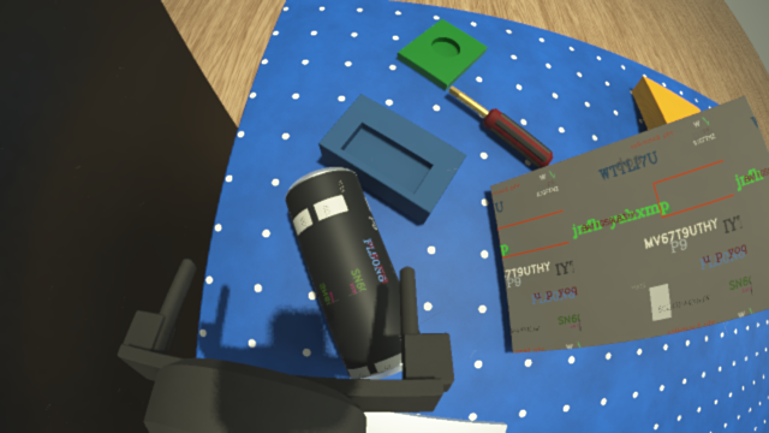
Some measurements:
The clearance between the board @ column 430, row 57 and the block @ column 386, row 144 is 6.6 centimetres.
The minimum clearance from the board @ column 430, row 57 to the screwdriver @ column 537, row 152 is 0.5 centimetres.
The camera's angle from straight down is 16°.
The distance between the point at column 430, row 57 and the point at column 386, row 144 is 11.5 centimetres.
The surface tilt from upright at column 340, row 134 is 89°.
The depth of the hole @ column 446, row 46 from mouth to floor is 0.7 centimetres.
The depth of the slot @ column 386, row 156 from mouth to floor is 0.8 centimetres.
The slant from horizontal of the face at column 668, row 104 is 12°.
